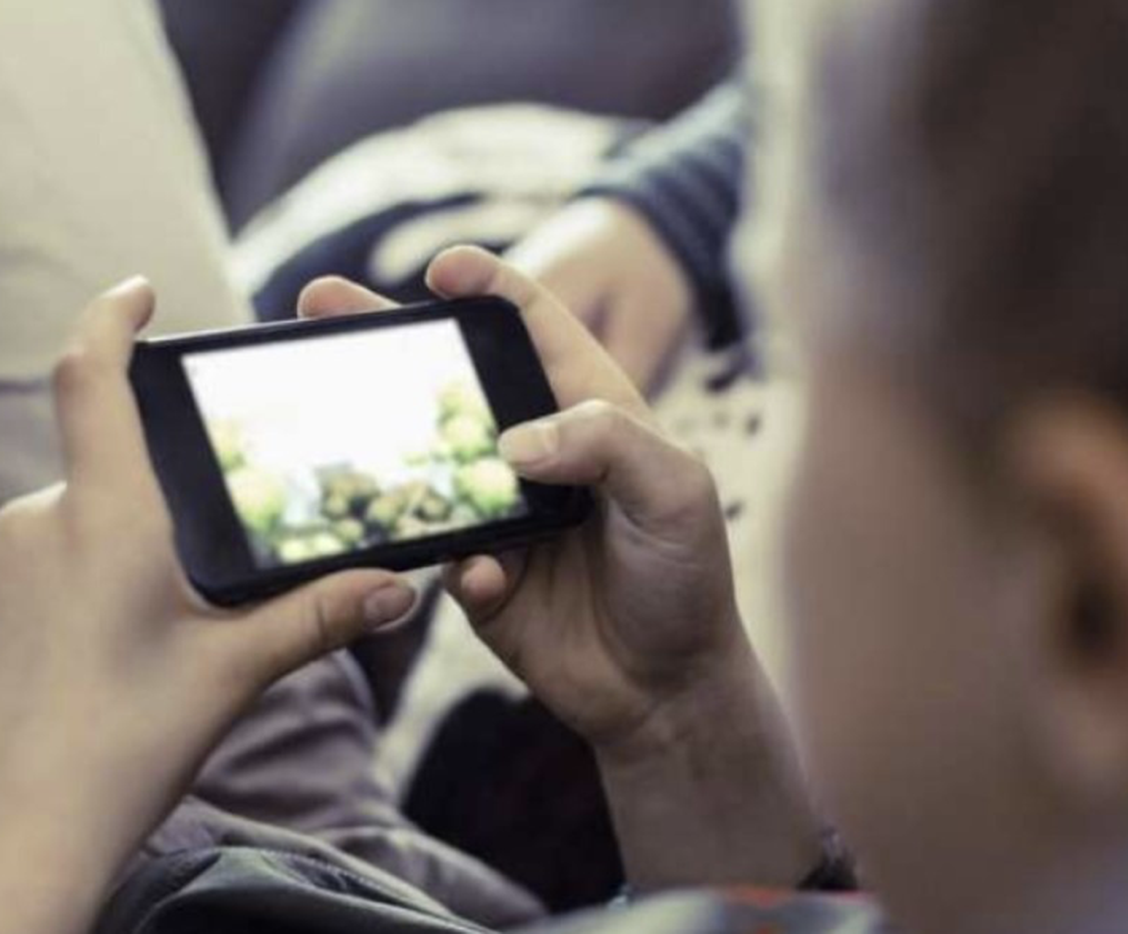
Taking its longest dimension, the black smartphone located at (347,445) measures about 11 cm.
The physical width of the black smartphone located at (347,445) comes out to 7 cm.
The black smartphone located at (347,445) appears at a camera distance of 94 cm.
